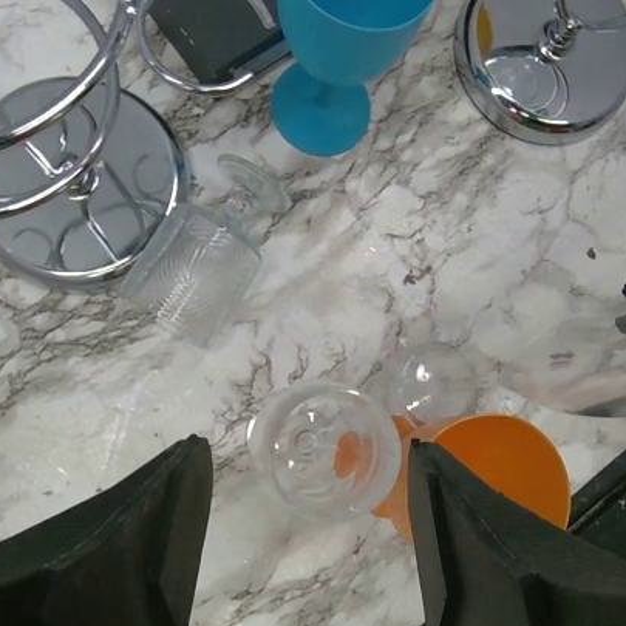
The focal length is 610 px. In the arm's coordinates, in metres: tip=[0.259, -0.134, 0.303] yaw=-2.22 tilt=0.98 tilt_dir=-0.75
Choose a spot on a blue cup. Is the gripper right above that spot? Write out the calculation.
Blue cup: at (347, 42)
Spot straight below the gripper: (280, 449)
Offset right in the image ≈ 0.032 m
Offset up in the image ≈ 0.201 m
Image right, in the arm's axes = (cos(yaw), sin(yaw)) = (cos(-2.22), sin(-2.22)) = (-0.605, -0.797)
Image up, in the arm's axes = (-sin(yaw), cos(yaw)) = (0.797, -0.605)
Move = offset right × image right + offset up × image up = 0.032 × (-0.605, -0.797) + 0.201 × (0.797, -0.605) = (0.141, -0.147) m
Goal = tip + move = (0.259, -0.134) + (0.141, -0.147) = (0.400, -0.281) m
Distance to move = √(0.141² + (-0.147)²) = 0.204 m
Lined up (within 0.02 m)? 0.204 ≥ 0.02, so no
